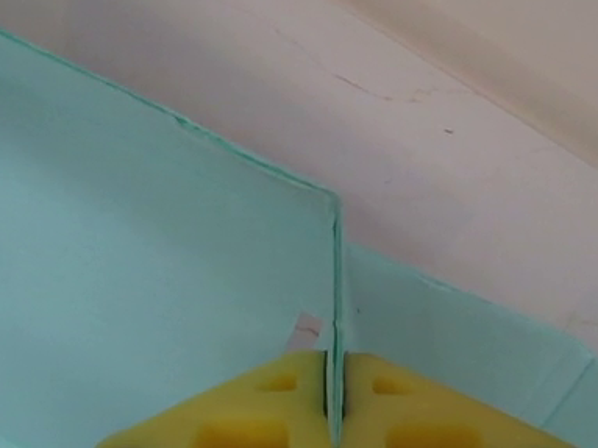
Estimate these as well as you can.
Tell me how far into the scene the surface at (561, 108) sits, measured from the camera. 421 millimetres.
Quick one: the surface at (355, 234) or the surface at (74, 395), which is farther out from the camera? The surface at (355, 234).
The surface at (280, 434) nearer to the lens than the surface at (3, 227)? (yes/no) Yes.
